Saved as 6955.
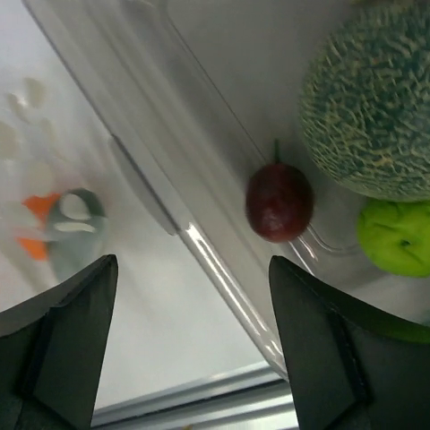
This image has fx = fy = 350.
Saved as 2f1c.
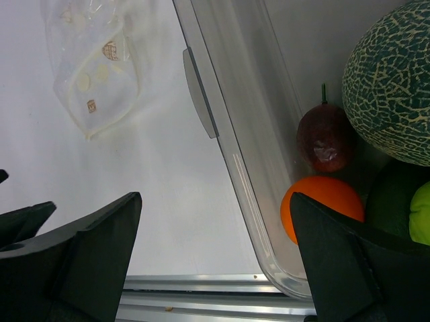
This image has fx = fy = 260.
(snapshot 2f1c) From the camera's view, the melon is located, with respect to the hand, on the right.
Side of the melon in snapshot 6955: right.
